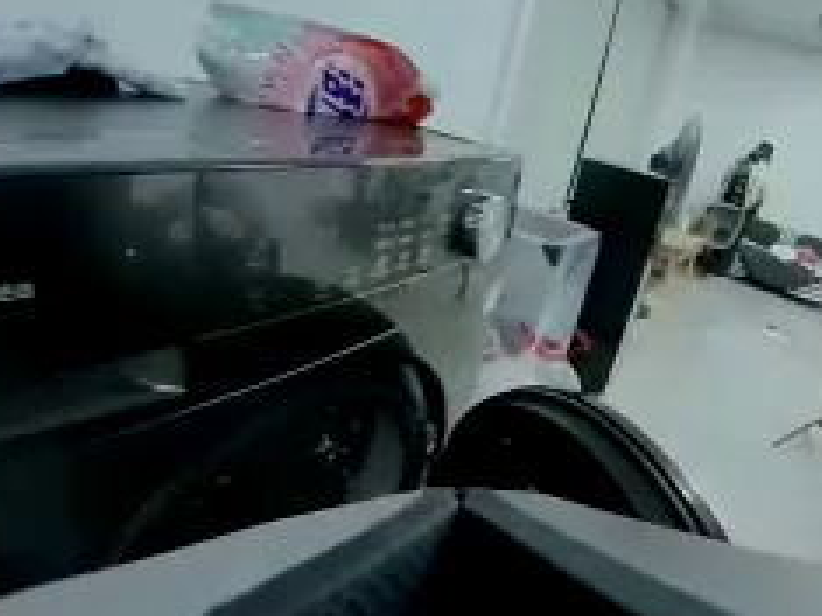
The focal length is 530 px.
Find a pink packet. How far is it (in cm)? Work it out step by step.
Pixel: (320, 75)
Endpoints: (196, 44), (432, 96)
Size in the image = √((432 - 196)² + (96 - 44)²) = 242 px
Real size ≈ 26.2 cm
Depth = focal length · real size / size in the image = 530 · 26.2 / 242 = 57.4 cm
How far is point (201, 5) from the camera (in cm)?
93.3
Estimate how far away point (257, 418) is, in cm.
30.8
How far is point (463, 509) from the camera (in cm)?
9.8
